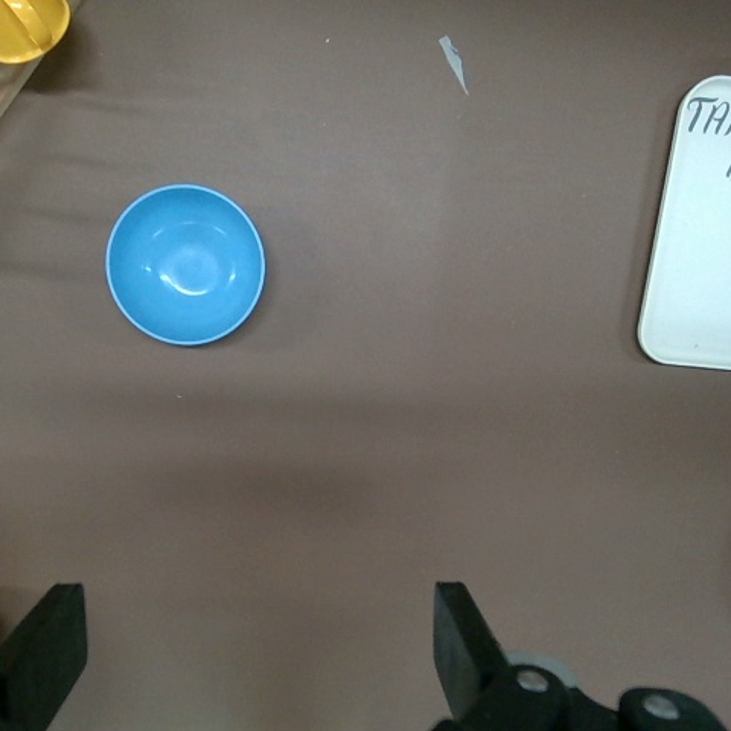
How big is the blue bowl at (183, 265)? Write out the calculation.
Real size: about 13.6 cm
Edge pixels: (105, 265), (265, 265)
Size in pixels = 265 - 105 = 160 px
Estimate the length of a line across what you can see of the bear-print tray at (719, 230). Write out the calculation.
Real size: about 26.9 cm
Edge pixels: (708, 78), (708, 367)
Size in pixels = 367 - 78 = 289 px
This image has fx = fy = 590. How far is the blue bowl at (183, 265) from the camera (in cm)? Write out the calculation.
Distance = focal length * real size / size in pixels = 590 * 13.6 / 160 = 50.1 cm
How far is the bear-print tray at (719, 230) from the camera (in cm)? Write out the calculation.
Distance = focal length * real size / size in pixels = 590 * 26.9 / 289 = 54.9 cm
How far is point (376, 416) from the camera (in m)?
0.581
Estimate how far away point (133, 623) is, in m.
0.610
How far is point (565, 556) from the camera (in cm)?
61.0
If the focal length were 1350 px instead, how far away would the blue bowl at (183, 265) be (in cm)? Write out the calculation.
Distance = focal length * real size / size in pixels = 1350 * 13.6 / 160 = 114.8 cm
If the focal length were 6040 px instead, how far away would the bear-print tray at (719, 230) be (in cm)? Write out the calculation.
Distance = focal length * real size / size in pixels = 6040 * 26.9 / 289 = 562.2 cm
